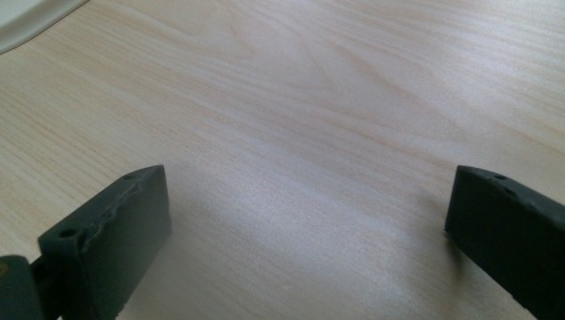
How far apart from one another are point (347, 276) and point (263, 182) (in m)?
0.043

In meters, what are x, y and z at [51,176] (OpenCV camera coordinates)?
(-0.086, 0.006, 0.107)

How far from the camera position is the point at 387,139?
0.375 feet

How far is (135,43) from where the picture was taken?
0.454 feet

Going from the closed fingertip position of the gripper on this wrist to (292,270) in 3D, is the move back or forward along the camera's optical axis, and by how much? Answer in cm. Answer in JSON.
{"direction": "back", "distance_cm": 2.0}

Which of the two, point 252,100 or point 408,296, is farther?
point 252,100

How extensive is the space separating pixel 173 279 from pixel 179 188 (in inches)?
1.21

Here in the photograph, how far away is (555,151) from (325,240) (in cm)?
9.8

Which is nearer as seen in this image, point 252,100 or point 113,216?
point 113,216

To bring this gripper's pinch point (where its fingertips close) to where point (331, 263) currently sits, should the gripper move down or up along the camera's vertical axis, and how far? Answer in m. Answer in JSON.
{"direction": "down", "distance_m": 0.027}

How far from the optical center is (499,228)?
0.070m

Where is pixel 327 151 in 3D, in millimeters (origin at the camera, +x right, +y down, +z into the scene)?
(17, -3, 112)

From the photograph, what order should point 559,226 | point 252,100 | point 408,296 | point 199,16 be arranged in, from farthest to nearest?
point 199,16 > point 252,100 > point 408,296 > point 559,226

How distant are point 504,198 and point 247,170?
77mm

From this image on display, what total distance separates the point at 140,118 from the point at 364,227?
0.319 feet

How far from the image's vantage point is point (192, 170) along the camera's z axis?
0.355ft

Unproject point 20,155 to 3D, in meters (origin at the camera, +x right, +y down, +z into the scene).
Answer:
(-0.101, -0.002, 0.111)

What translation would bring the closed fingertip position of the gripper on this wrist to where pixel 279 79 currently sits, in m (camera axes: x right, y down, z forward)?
(-0.010, -0.042, 0.016)

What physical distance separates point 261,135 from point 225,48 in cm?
5.1

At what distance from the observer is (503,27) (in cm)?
14.4

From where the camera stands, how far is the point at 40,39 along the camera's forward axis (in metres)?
0.139

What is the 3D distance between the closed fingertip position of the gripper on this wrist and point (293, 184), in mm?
8

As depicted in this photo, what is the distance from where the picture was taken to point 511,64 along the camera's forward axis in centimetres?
13.2

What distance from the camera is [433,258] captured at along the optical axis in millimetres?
94

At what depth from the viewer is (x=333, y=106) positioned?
12.1cm

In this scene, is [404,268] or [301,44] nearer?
[404,268]

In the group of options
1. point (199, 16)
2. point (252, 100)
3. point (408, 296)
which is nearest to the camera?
point (408, 296)
